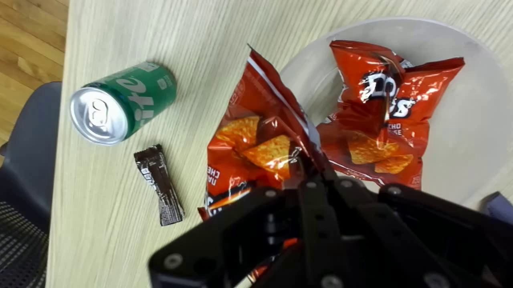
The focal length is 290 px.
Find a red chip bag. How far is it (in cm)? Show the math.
Position in the image: (374, 132)
Edges: (376, 183), (397, 55)
Apparent size = √((397 - 376)² + (183 - 55)²) = 130 px
Physical size ≈ 11.9 cm
Depth = focal length · physical size / apparent size = 290 · 11.9 / 130 = 26.5 cm
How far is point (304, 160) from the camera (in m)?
0.15
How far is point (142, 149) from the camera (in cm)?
40.1
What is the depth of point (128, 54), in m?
0.34
